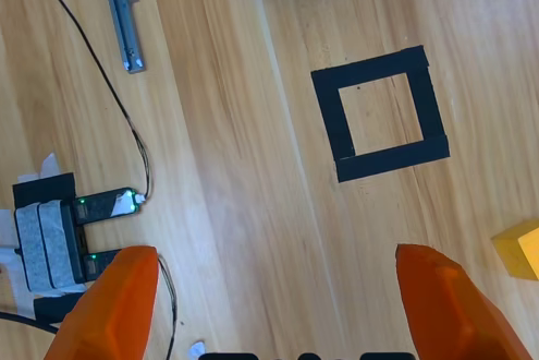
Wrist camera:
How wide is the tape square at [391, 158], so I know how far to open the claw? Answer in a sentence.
It's about 10.2 centimeters across.
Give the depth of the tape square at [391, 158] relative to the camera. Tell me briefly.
Roughly 37.9 centimeters from the viewpoint.
